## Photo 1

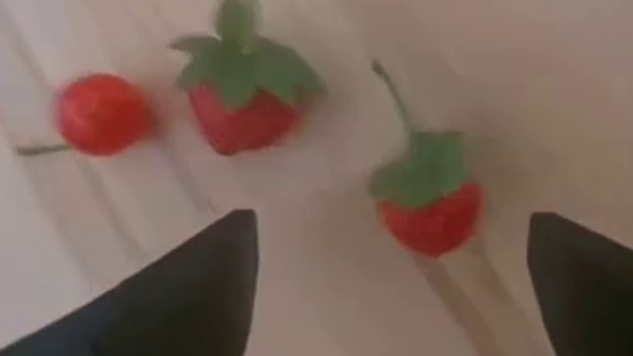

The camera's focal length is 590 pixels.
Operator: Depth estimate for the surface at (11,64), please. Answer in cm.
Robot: Somewhere near 19 cm.
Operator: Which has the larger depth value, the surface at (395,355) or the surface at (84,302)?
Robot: Looks like the surface at (84,302).
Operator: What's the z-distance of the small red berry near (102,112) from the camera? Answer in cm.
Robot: It's 17 cm away.
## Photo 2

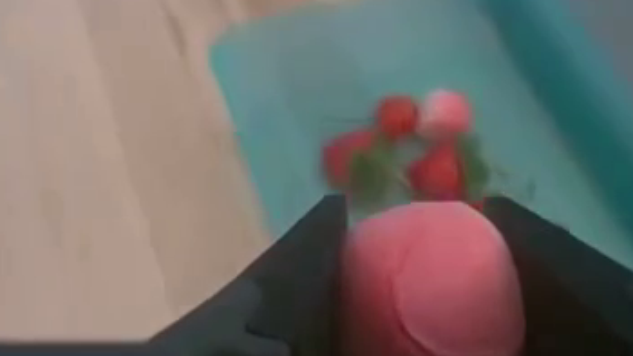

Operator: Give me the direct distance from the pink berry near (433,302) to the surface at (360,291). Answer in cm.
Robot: Approximately 1 cm.
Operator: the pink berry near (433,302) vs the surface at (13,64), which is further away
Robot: The surface at (13,64) is deeper.
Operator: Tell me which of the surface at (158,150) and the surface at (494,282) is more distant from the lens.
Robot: The surface at (158,150) is further away.
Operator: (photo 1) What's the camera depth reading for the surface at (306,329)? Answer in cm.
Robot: The depth is 18 cm.
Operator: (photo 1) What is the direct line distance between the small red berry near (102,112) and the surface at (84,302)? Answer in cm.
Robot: About 7 cm apart.
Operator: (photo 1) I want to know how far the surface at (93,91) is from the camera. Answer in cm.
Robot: It's about 17 cm away.
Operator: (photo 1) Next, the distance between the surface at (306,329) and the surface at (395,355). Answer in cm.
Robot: Estimated: 3 cm.
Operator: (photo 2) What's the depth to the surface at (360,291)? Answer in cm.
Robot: 9 cm or so.
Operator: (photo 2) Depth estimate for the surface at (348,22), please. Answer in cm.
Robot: Approximately 31 cm.
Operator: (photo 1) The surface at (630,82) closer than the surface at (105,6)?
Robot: yes
